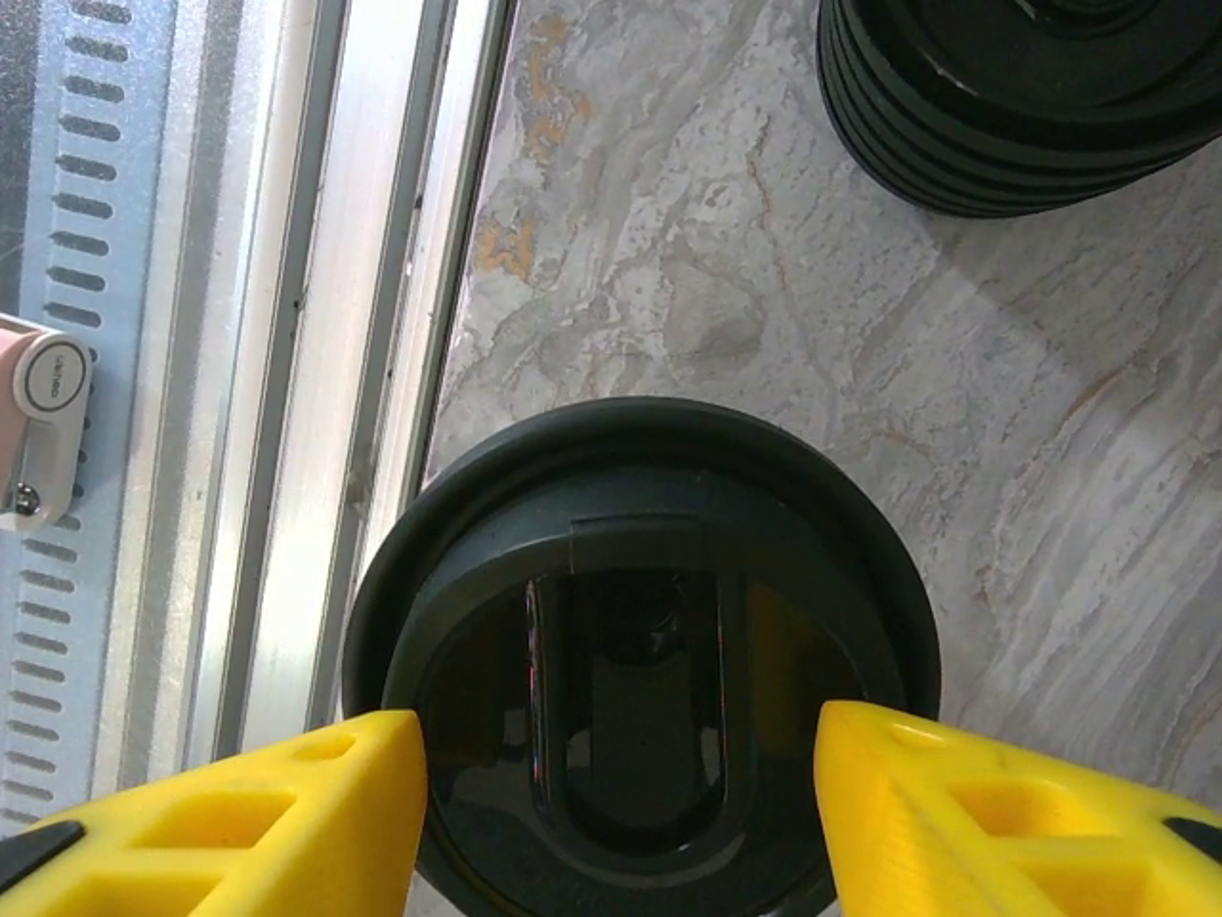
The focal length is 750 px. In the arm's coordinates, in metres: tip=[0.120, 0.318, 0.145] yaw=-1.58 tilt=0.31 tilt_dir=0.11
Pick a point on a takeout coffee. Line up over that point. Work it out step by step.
Takeout coffee: pixel (640, 575)
Where the gripper would land: (622, 726)
Offset right in the picture ≈ 0.003 m
Offset up in the picture ≈ 0.020 m
Picture right, in the arm's axes = (cos(yaw), sin(yaw)) = (cos(-1.58), sin(-1.58)) = (-0.009, -1.000)
Picture up, in the arm's axes = (-sin(yaw), cos(yaw)) = (1.000, -0.009)
Move = offset right · picture right + offset up · picture up = 0.003 · (-0.009, -1.000) + 0.020 · (1.000, -0.009) = (0.020, -0.003) m
Target = tip + move = (0.120, 0.318) + (0.020, -0.003) = (0.140, 0.315) m
Distance to move = √(0.020² + (-0.003)²) = 0.02022 m
Lined up before the move (within 0.02 m)? 0.02022 ≥ 0.02, so no
